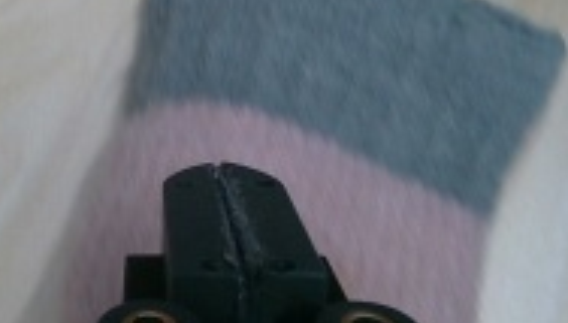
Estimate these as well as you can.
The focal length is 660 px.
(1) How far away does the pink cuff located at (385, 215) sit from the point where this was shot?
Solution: around 6 in
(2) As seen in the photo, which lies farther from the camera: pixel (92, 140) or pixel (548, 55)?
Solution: pixel (548, 55)
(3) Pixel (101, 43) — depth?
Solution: around 7 in
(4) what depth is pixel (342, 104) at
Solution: around 7 in
